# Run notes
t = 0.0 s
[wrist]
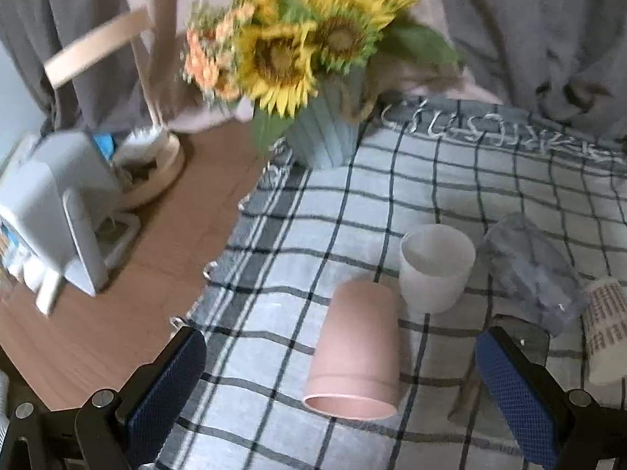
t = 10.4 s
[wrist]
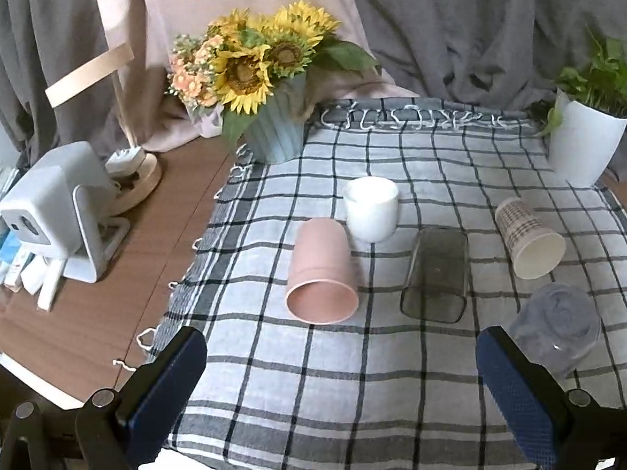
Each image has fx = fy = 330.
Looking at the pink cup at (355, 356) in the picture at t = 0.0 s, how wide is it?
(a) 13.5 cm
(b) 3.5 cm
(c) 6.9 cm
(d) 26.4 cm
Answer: (c) 6.9 cm
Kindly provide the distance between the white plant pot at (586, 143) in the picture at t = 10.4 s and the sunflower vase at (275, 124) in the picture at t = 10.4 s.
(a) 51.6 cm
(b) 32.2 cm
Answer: (a) 51.6 cm
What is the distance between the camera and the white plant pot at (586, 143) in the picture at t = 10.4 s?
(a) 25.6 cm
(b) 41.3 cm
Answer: (b) 41.3 cm
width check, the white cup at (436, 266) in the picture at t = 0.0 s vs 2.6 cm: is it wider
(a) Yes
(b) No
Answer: (a) Yes
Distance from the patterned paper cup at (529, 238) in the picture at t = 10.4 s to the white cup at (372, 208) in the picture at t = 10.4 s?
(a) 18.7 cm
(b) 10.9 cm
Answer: (a) 18.7 cm
